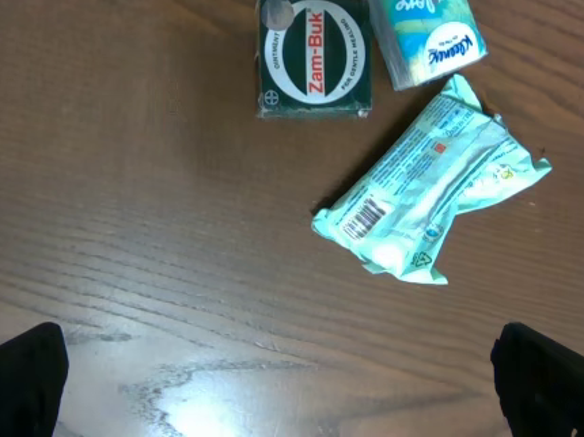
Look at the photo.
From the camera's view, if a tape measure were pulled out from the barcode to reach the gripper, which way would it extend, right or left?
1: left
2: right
1
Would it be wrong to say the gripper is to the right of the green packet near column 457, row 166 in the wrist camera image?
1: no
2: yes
2
